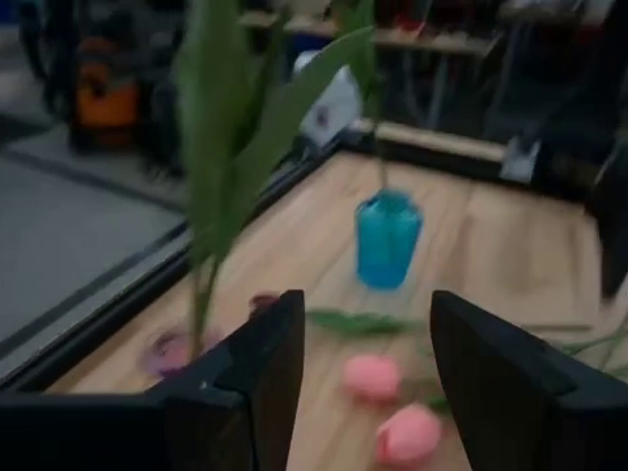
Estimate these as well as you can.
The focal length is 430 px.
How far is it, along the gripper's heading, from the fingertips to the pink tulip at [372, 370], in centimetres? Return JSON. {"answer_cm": 18.5}
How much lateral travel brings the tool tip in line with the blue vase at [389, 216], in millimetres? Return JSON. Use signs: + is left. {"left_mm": -43}
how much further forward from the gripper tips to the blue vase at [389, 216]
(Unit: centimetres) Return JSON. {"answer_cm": 31.0}
